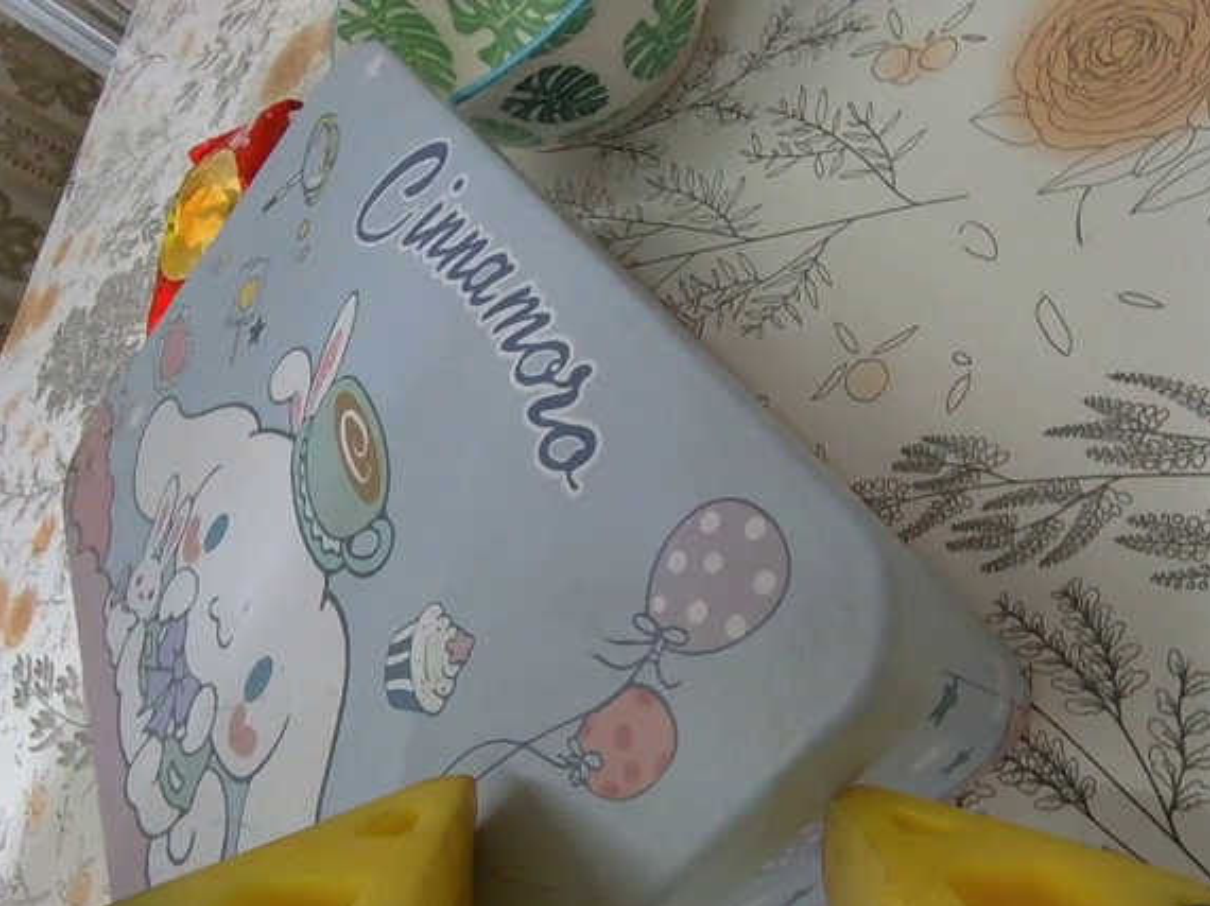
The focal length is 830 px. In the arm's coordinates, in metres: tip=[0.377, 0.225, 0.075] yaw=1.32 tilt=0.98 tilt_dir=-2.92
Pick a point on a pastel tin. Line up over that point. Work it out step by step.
Pastel tin: pixel (601, 425)
Going straight down, the gripper lands at: (659, 824)
Offset right in the picture ≈ 0.002 m
Offset up in the picture ≈ 0.045 m
Picture right, in the arm's axes = (cos(yaw), sin(yaw)) = (cos(1.32), sin(1.32)) = (0.248, 0.969)
Picture up, in the arm's axes = (-sin(yaw), cos(yaw)) = (-0.969, 0.248)
Move = offset right · picture right + offset up · picture up = 0.002 · (0.248, 0.969) + 0.045 · (-0.969, 0.248) = (-0.043, 0.013) m
New position = tip + move = (0.377, 0.225) + (-0.043, 0.013) = (0.334, 0.238) m
Length of the move = √((-0.043)² + 0.013²) = 0.045 m
Already lined up (within 0.02 m)? 0.045 ≥ 0.02, so no
